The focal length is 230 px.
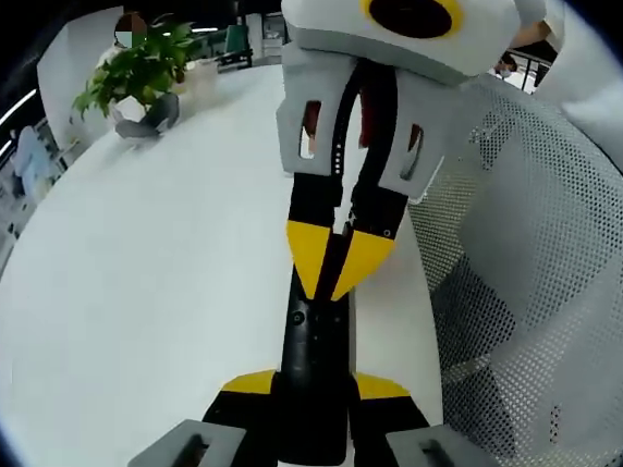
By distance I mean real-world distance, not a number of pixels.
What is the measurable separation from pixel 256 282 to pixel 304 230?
76mm

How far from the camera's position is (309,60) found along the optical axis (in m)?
0.081

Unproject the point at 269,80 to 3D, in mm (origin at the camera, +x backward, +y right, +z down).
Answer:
(-709, -157, -576)

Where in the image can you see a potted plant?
(137, 76)

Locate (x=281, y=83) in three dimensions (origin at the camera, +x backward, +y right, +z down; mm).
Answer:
(-636, -100, -497)

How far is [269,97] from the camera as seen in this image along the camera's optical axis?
1.662 ft

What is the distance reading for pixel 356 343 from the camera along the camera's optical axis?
0.132 m

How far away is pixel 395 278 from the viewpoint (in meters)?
0.163

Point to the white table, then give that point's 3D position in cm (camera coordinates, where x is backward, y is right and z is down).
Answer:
(154,294), at (-15.8, -13.5, 4.8)

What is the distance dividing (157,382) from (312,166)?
17.4 centimetres

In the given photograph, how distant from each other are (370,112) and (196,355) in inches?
7.22

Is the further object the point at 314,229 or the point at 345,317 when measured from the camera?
the point at 345,317

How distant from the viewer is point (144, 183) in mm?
278

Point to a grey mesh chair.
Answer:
(546, 283)

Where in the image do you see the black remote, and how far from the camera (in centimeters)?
(315, 359), 11.7 centimeters

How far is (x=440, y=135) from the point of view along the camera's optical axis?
0.090 meters

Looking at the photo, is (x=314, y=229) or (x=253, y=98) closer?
(x=314, y=229)

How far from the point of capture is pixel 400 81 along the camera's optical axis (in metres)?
0.081

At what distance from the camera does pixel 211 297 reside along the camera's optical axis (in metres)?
0.157

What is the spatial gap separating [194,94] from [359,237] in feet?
1.904

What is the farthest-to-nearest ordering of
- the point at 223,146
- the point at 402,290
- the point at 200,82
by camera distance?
the point at 200,82
the point at 223,146
the point at 402,290
